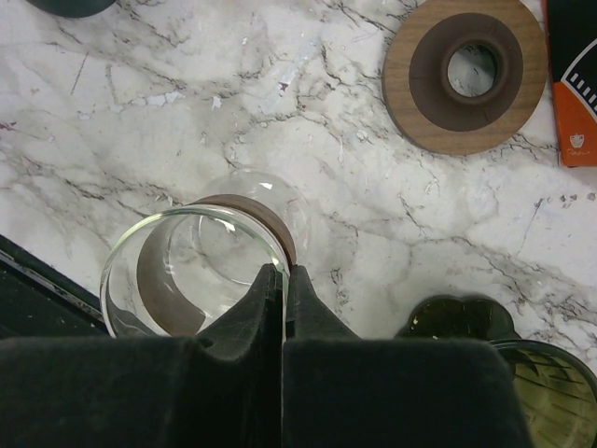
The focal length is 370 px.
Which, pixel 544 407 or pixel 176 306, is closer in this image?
pixel 176 306

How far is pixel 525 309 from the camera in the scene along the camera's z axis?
0.886 feet

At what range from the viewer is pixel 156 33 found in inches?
9.50

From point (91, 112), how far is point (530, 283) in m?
0.34

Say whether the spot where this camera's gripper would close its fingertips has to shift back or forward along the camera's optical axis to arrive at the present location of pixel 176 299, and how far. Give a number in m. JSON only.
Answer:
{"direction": "forward", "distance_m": 0.029}

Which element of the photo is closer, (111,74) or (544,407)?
(544,407)

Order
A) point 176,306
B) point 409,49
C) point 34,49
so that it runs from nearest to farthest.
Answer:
point 176,306 < point 409,49 < point 34,49

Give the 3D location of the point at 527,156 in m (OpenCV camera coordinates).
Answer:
(0.154, -0.048, 0.247)

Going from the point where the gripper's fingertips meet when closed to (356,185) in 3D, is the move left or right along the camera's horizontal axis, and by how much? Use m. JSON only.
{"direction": "right", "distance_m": 0.045}

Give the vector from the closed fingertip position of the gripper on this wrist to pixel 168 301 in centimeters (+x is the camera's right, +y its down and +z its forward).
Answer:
(-5.8, 1.6, 2.5)

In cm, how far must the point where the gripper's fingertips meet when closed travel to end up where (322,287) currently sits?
12.9

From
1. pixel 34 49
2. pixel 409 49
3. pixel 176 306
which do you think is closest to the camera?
pixel 176 306

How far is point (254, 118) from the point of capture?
0.820 feet

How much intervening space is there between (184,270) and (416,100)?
6.79 inches

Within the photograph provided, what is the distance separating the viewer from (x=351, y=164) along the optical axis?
0.25 meters

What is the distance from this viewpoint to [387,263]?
10.52 inches

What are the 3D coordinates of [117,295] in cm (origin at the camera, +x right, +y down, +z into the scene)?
(-7.9, 2.9, 15.5)

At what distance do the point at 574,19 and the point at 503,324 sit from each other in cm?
19.4

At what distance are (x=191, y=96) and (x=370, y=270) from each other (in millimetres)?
176

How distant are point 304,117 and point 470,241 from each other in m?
0.15

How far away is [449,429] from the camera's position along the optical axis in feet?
0.09

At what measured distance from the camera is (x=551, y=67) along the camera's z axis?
0.23 metres

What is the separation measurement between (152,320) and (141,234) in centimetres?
4.0

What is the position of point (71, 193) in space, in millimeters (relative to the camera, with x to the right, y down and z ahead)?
(-170, -24, 267)

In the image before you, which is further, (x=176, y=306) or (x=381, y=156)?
(x=381, y=156)

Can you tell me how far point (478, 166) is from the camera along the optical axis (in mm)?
250

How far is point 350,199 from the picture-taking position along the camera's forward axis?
0.26 meters
